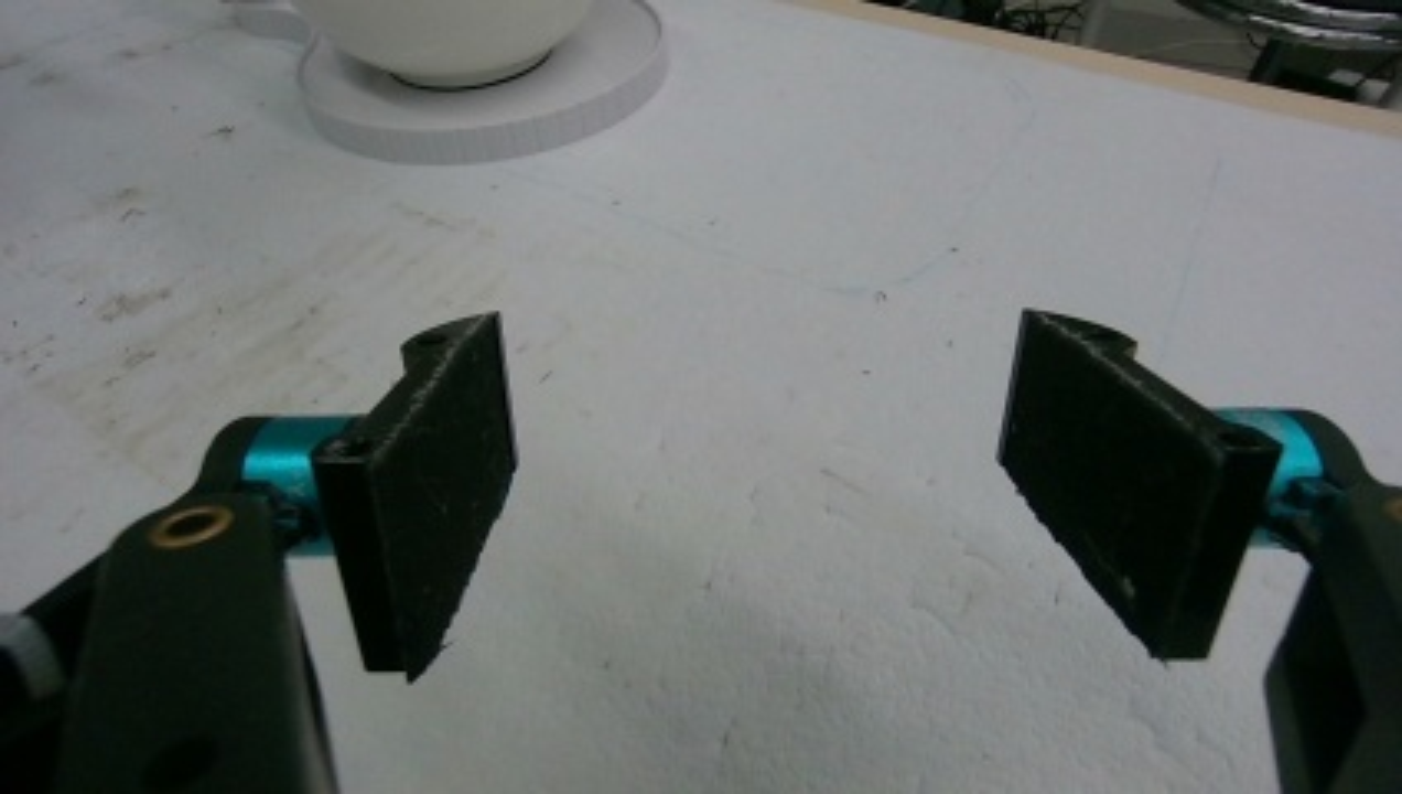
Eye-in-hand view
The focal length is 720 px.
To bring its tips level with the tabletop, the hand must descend 6.1cm.
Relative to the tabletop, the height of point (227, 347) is 0.0cm.
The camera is 15.0cm above the tabletop.
